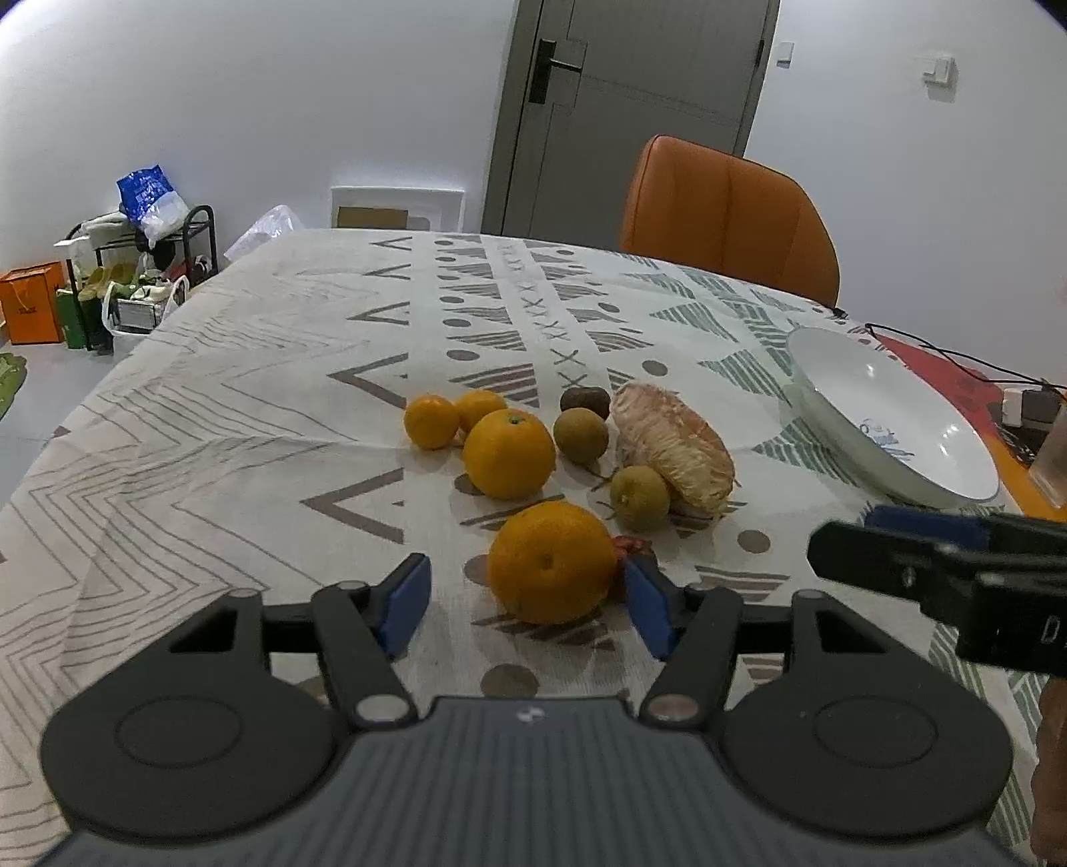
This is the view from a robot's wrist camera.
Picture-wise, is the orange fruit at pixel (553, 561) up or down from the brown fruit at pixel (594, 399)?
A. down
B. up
A
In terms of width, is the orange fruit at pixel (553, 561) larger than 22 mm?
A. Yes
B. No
A
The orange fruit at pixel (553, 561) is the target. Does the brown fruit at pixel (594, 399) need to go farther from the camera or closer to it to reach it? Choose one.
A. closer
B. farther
A
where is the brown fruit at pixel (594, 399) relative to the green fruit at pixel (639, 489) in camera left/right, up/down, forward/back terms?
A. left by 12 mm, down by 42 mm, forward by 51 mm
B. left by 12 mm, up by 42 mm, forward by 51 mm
B
